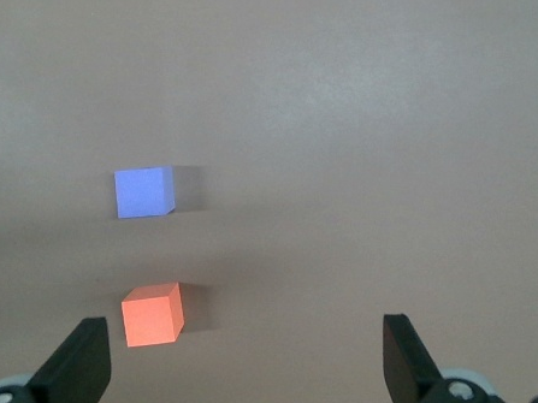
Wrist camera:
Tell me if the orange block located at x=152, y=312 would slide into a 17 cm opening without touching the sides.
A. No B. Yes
B
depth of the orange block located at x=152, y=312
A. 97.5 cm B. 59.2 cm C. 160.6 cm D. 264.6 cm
B
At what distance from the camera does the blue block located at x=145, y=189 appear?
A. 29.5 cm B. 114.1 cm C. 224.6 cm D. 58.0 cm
D
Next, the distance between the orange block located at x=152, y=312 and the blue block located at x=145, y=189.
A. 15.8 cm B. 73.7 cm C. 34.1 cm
A
